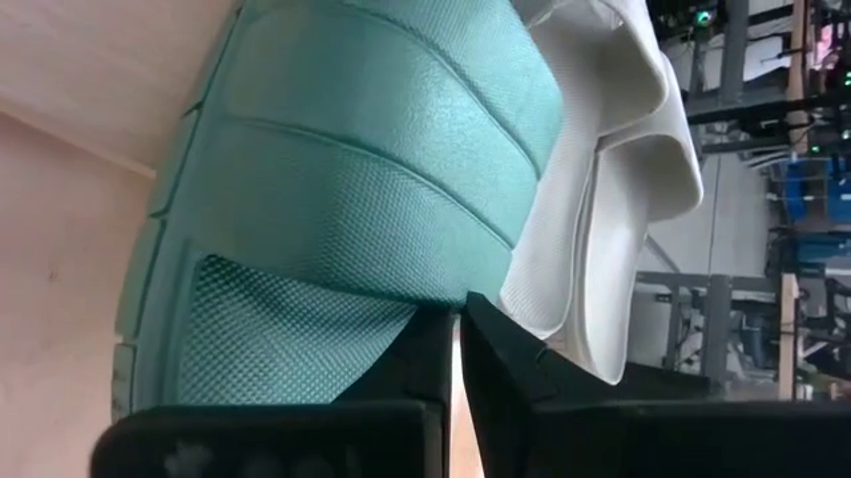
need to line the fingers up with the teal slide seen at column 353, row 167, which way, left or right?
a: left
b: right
a
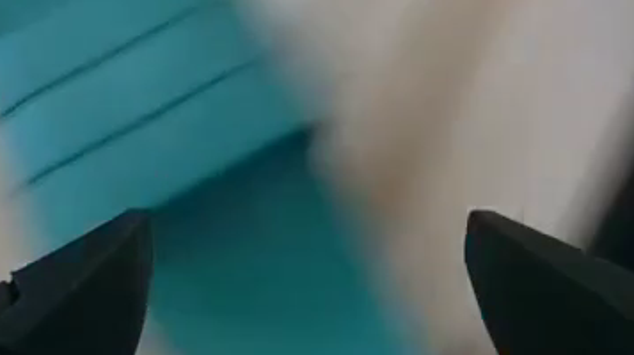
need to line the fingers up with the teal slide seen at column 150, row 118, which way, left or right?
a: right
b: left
b
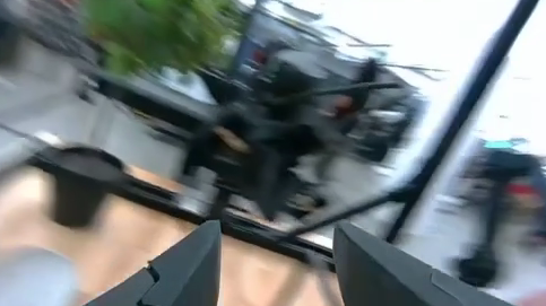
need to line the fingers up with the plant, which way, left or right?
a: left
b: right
a
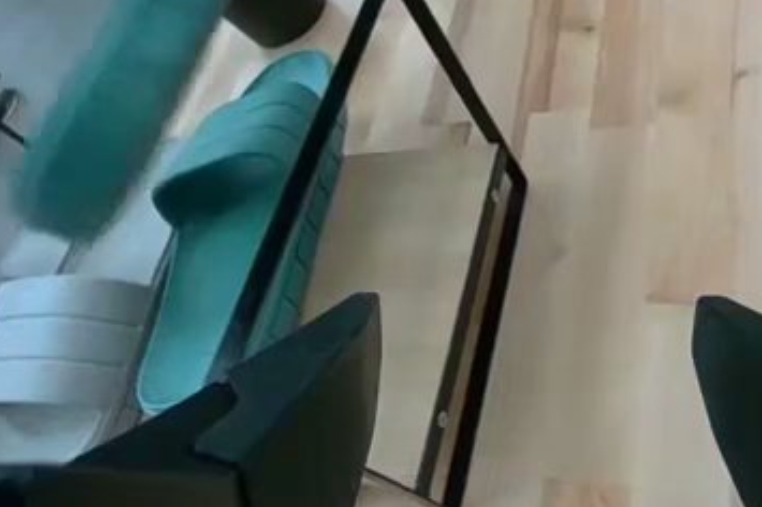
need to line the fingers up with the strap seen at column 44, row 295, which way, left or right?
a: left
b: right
a
